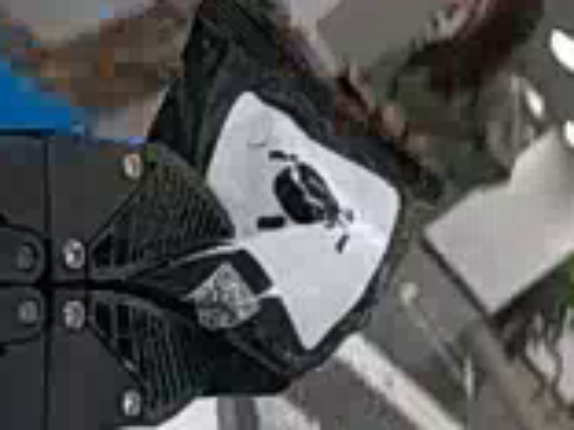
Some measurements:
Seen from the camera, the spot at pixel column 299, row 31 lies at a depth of 2.32 m.
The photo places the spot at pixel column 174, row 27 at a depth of 2.26 m.
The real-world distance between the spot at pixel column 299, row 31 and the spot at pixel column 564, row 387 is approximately 6.98 m.
